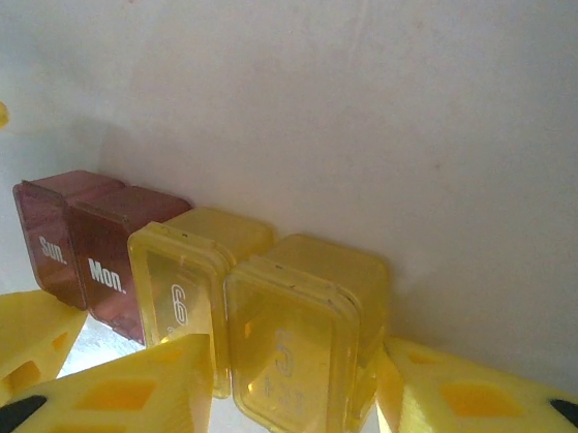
### Please estimate how far point (427, 33) lies from point (132, 285). I need it in inches.
3.5

### Which is the more distant of point (132, 285) and point (511, 339)?
point (132, 285)

### What is the distance between the camera and point (70, 173) (inches)?
5.1

